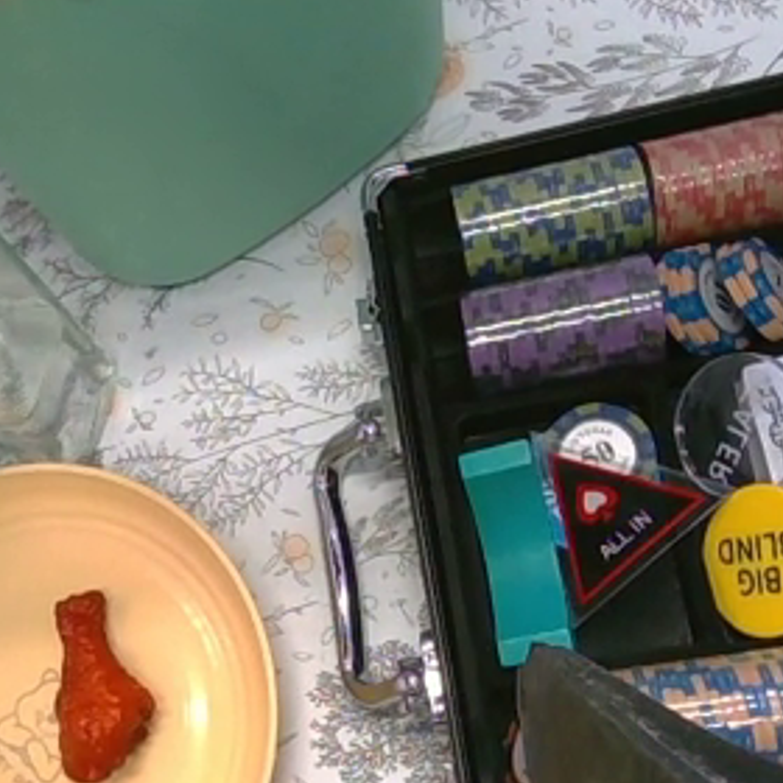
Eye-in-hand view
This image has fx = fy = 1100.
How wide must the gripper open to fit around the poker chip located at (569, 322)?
Somewhere near 3.5 centimeters.

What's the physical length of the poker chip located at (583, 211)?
Around 6.6 centimeters, longest side.

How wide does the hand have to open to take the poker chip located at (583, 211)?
About 3.7 centimeters across.

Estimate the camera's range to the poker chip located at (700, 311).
About 37.4 centimeters from the camera.

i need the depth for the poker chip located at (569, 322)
About 37.6 centimeters from the camera.

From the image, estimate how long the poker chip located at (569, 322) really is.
It comes to about 6.6 centimeters.

